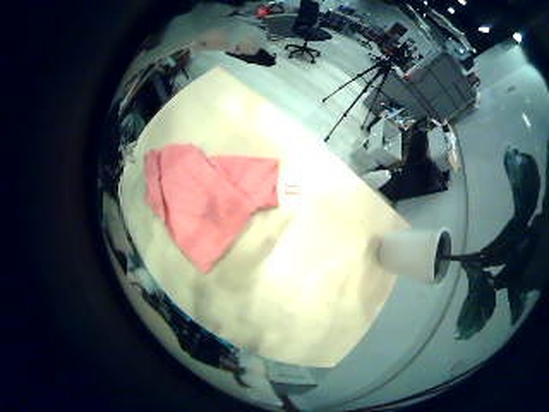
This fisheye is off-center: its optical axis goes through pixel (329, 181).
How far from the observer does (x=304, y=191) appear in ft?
1.217

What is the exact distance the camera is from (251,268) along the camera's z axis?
0.845 ft

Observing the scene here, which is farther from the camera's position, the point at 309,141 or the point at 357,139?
the point at 357,139

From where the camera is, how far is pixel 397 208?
1.350 metres

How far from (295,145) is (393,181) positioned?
1.245 m

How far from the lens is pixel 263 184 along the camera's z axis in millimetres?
308

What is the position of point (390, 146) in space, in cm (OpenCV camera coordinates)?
(68.9, -39.2, 134.8)

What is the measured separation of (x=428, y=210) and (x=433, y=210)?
0.054m

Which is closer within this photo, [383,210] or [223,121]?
[223,121]

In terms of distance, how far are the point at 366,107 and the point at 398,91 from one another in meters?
0.594

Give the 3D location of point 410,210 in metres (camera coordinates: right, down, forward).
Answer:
(0.832, 0.295, 1.163)

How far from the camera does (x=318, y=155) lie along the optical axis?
0.421 m

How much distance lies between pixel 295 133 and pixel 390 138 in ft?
4.468

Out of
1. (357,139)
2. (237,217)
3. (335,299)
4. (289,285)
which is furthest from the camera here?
(357,139)

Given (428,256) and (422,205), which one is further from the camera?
(422,205)

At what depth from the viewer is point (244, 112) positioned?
0.348m

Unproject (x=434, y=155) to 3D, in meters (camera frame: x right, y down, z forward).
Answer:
(0.793, -0.196, 0.787)

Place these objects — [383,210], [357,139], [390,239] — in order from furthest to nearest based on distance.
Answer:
[357,139]
[383,210]
[390,239]

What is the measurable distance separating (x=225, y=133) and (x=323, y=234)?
42.8 centimetres

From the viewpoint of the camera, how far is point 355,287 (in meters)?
0.348

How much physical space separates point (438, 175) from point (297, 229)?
1.177 metres

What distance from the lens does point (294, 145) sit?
15.55 inches

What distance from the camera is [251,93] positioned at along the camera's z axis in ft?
1.226
